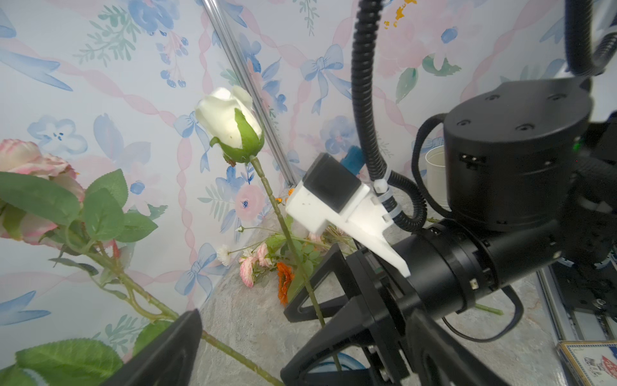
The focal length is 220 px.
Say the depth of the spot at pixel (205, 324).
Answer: 56.0 centimetres
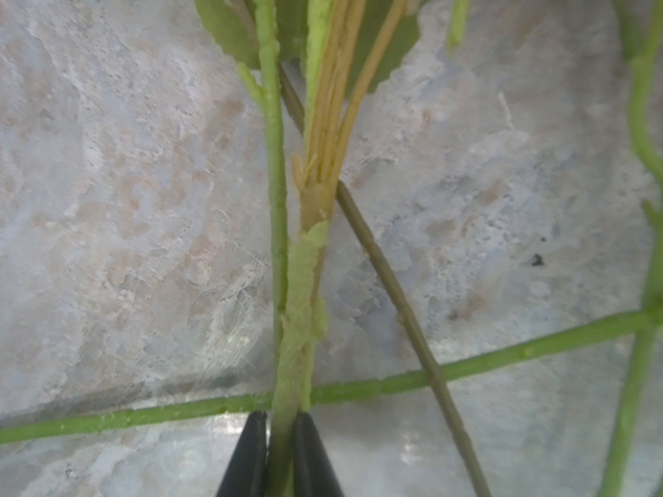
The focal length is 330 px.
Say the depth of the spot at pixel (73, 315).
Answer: 11.2 centimetres
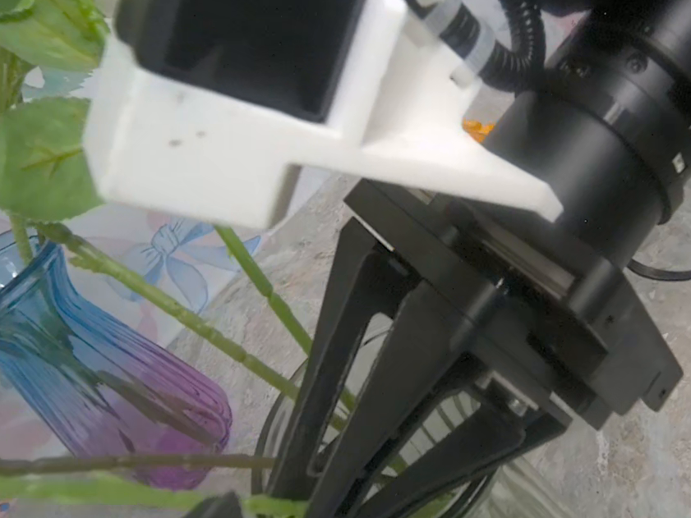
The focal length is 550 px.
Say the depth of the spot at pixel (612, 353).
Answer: 12.6 centimetres
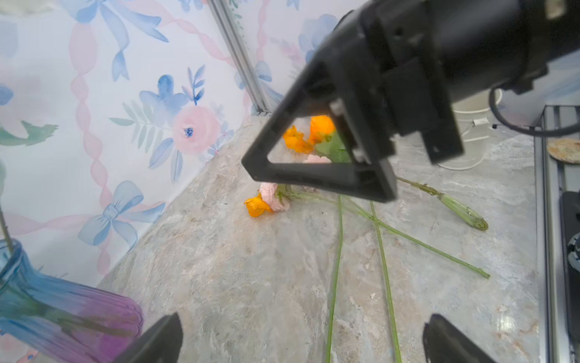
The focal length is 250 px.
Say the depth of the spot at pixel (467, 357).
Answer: 6.8 centimetres
